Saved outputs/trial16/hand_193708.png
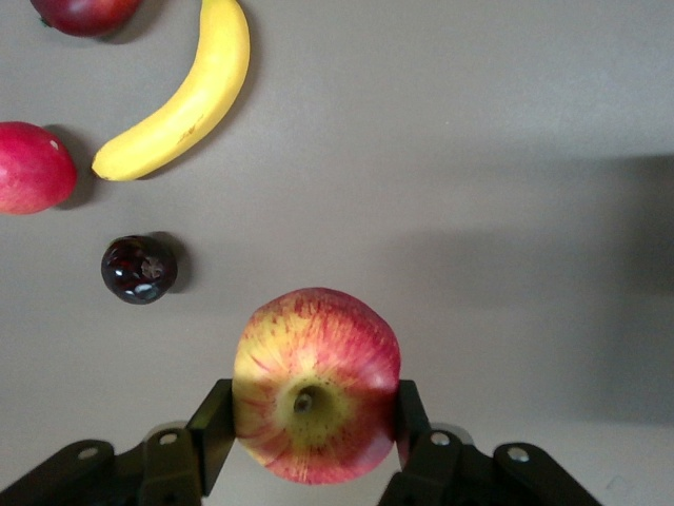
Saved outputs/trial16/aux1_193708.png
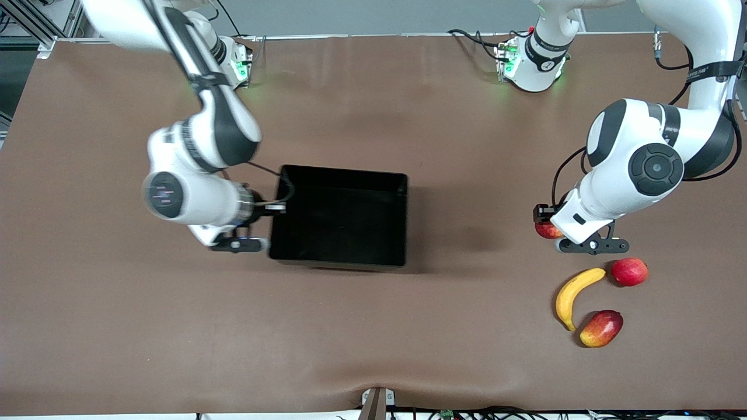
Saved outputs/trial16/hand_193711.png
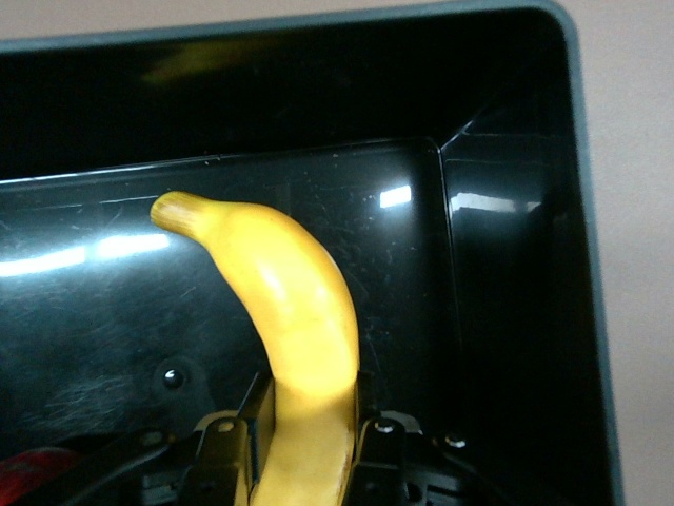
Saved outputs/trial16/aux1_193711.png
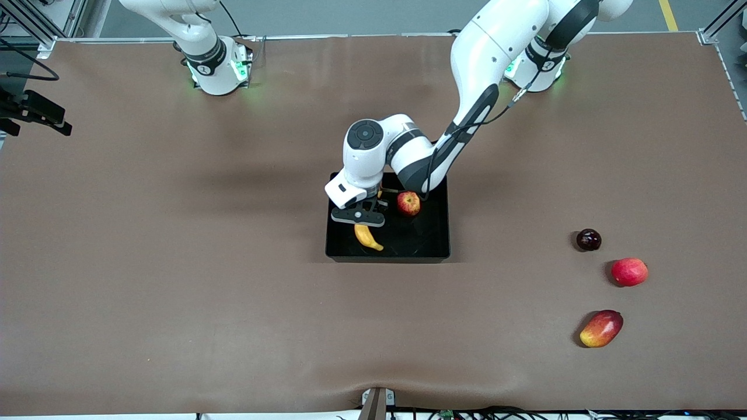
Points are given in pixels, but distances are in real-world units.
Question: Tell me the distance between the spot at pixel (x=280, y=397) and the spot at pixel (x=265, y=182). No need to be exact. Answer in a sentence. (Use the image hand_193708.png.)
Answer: It's about 10 inches.

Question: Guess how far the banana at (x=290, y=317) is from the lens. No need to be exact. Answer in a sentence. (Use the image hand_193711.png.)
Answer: That's 6 inches.

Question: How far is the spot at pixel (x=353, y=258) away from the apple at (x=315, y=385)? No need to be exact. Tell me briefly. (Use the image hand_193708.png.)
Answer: Best guess: 9 inches.

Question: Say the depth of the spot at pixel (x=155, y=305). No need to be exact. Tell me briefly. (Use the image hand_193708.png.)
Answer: Somewhere near 16 inches.

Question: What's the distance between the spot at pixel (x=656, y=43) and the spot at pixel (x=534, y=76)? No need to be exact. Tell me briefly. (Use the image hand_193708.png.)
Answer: Approximately 4 inches.

